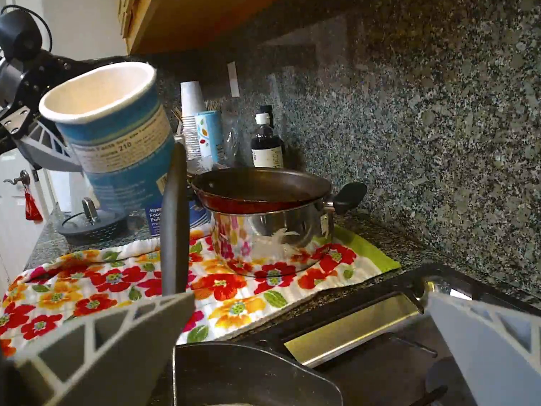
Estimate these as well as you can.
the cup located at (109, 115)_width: 6.1 centimetres
